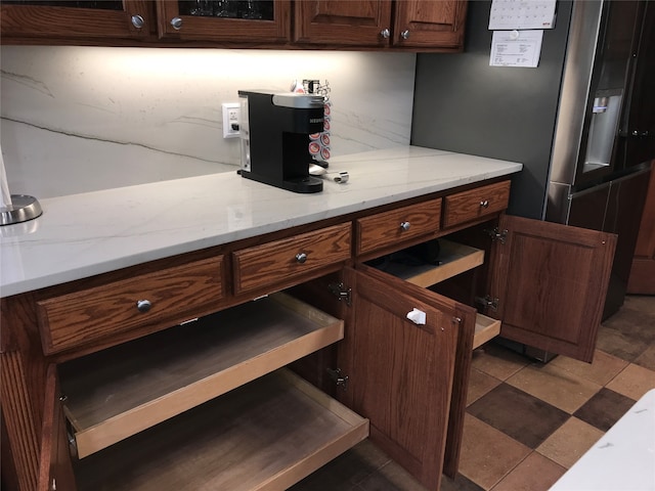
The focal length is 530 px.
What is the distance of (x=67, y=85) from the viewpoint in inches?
59.5

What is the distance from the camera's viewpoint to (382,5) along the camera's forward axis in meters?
1.84

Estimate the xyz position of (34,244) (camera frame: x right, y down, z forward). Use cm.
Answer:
(-64, 0, 117)

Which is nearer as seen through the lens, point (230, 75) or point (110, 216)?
point (110, 216)

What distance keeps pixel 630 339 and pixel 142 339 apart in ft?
7.41

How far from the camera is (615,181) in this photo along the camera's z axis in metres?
2.31

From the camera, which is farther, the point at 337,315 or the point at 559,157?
the point at 559,157

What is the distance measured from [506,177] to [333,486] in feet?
4.39

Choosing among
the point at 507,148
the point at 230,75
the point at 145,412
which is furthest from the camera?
the point at 507,148

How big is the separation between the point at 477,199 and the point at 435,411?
2.99 feet

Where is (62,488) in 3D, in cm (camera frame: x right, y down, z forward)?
(-50, 46, 101)

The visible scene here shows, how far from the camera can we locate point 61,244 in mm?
1175

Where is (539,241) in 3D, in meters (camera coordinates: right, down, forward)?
(0.82, -0.01, 2.05)

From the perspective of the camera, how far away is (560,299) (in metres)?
2.04

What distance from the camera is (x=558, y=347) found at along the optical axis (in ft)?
6.85

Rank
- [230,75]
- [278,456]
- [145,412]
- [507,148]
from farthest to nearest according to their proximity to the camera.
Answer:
[507,148]
[230,75]
[278,456]
[145,412]

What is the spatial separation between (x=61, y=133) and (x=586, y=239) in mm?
1753

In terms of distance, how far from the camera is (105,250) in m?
1.15

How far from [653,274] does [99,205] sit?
290cm

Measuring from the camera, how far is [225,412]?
5.73ft

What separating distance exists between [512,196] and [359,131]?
0.71m

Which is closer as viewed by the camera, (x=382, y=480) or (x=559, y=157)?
(x=382, y=480)

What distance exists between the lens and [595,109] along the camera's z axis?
6.75ft
